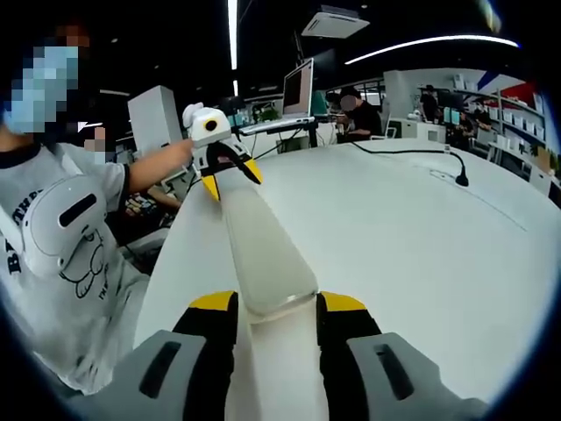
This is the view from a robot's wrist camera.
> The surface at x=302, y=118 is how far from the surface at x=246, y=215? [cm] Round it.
I'd say 51 cm.
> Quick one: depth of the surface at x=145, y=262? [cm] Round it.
Around 38 cm.
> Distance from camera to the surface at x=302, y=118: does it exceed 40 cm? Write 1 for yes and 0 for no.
1
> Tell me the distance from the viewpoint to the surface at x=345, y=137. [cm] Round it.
196 cm from the camera.
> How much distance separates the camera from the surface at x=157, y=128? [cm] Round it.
The surface at x=157, y=128 sits about 335 cm away.
